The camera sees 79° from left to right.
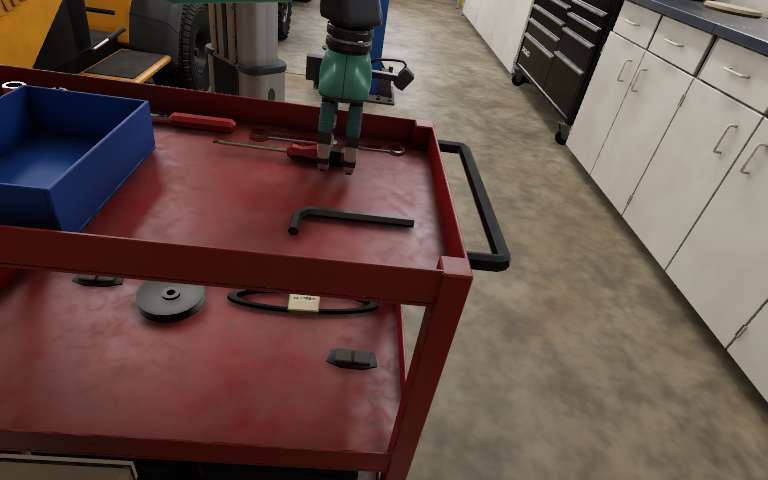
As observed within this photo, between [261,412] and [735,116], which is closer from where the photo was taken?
[261,412]

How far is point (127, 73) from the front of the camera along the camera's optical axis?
2070 millimetres

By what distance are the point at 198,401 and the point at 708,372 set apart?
1.614 m

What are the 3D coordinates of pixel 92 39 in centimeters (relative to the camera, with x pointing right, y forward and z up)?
(-135.7, 217.5, 93.3)

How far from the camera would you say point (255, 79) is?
1081mm

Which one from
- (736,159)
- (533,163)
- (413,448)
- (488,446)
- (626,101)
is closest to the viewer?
(413,448)

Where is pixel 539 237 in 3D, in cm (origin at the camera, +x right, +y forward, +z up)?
(69.6, 209.0, 1.1)

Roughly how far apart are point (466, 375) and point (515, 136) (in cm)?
205.9

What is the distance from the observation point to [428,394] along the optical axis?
574 mm

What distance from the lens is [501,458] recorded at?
1.202 metres

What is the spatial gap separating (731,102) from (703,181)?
0.286 meters

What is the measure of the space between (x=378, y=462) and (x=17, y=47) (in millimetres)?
1775

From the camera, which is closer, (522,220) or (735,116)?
(735,116)

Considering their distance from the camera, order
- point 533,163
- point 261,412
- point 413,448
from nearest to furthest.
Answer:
point 413,448
point 261,412
point 533,163

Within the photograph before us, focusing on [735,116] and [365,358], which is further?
[735,116]

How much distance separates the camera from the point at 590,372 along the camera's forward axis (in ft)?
4.869

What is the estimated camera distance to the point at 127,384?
0.740 m

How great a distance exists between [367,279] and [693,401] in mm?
1458

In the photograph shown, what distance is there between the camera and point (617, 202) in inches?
89.63

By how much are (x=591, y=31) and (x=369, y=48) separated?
8.647ft

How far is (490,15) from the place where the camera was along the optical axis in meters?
4.901

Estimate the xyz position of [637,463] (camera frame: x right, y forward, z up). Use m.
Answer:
(0.676, 1.247, -0.596)

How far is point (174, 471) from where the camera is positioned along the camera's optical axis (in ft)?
2.901
